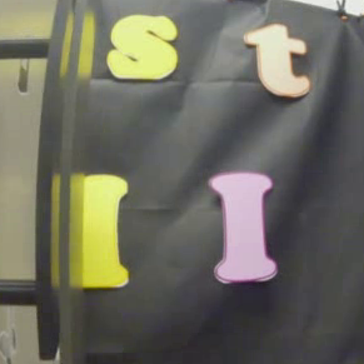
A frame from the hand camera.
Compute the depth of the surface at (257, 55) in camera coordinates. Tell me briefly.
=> 1111 mm or so.
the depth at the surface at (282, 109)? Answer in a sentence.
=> It's 1079 mm away.
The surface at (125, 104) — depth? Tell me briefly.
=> About 1017 mm.
